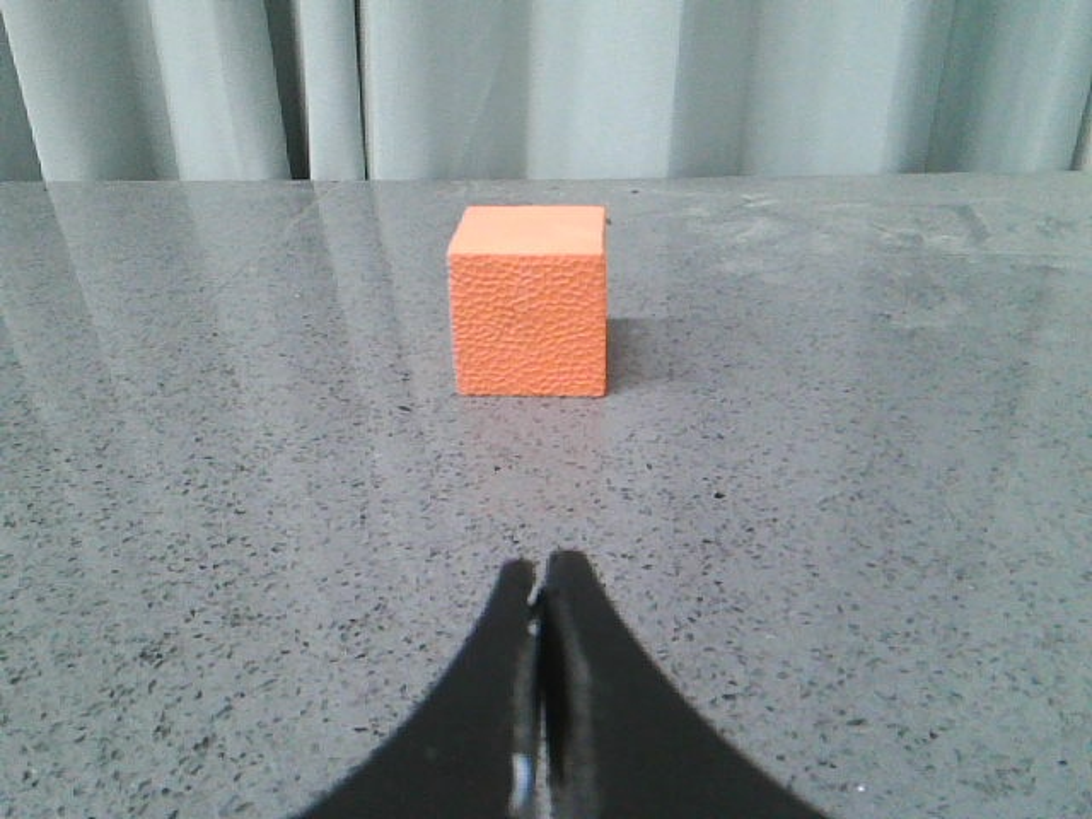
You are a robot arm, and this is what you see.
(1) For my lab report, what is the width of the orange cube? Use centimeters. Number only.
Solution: 5.8
